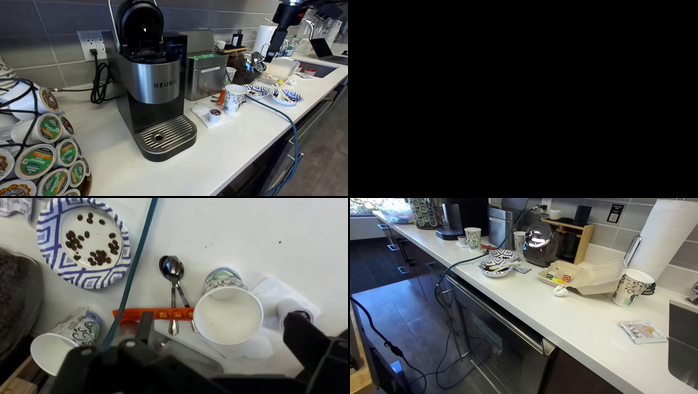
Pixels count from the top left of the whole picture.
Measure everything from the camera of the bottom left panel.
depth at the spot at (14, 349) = 0.43 m
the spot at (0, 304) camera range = 0.37 m
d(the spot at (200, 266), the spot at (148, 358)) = 0.32 m
